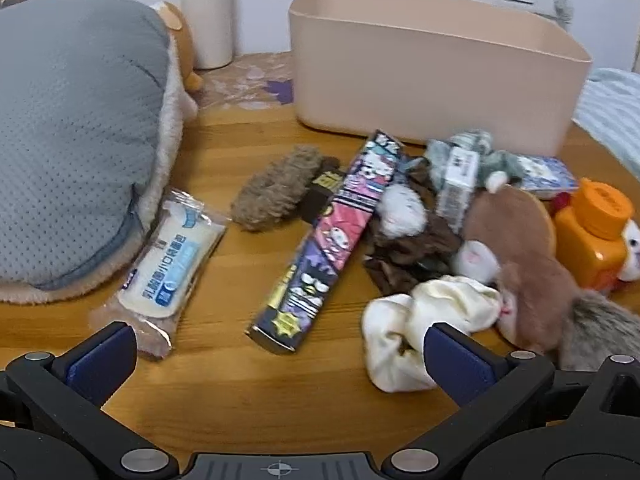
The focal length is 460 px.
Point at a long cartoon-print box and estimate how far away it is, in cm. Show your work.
Position in the image: (331, 239)
Opposite edges: (310, 231), (350, 256)
Apparent size = sqrt((350 - 310)**2 + (256 - 231)**2) = 47 px
Real size ~ 2.7 cm
Depth = focal length * real size / apparent size = 460 * 2.7 / 47 = 26.4 cm
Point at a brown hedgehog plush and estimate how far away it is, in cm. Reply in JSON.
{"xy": [545, 282], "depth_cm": 22.2}
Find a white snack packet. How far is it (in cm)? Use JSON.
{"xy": [168, 260], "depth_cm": 27.4}
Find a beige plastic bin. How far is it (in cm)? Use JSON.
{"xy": [435, 78], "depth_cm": 36.8}
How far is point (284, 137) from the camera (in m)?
0.440
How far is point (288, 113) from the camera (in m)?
0.479
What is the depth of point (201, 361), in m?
0.240
